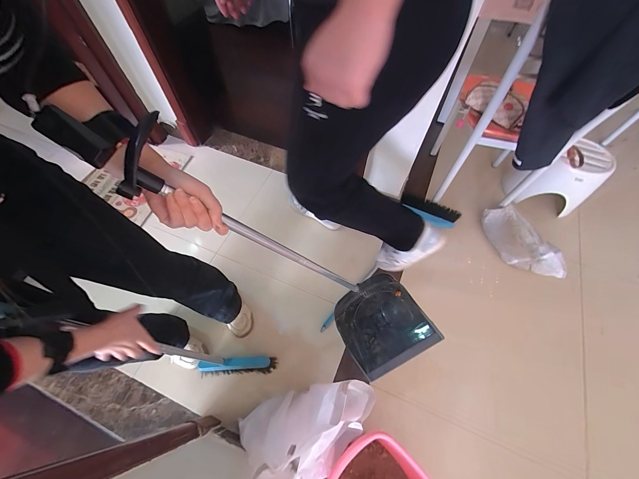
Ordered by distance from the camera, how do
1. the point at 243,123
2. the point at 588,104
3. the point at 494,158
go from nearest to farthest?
the point at 588,104, the point at 494,158, the point at 243,123

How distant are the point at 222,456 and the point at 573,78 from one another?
1.31 meters

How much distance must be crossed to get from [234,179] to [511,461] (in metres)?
1.59

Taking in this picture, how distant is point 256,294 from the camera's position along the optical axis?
1.10 metres

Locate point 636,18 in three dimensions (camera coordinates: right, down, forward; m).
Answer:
(0.683, -0.476, 0.583)

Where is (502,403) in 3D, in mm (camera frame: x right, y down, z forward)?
(608, 546, 897)

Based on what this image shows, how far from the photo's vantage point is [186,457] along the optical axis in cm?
68.0

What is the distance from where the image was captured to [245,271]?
3.745 feet

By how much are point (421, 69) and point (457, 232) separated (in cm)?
76.2

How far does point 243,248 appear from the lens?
1.17m

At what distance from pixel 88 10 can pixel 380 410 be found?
177.6cm

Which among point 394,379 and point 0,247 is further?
point 394,379

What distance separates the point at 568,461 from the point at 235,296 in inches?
45.95

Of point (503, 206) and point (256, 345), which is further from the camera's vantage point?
point (503, 206)

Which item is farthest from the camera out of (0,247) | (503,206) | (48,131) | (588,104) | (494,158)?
(494,158)

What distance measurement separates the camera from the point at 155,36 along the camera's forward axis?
1.26 m

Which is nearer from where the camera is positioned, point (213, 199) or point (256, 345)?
point (213, 199)

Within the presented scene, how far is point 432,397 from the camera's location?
3.072ft

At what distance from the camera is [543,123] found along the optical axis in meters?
0.72

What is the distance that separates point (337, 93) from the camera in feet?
1.14

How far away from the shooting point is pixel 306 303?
3.553ft

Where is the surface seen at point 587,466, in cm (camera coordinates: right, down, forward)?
(79.3, 67.3, 79.8)

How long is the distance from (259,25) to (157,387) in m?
2.60
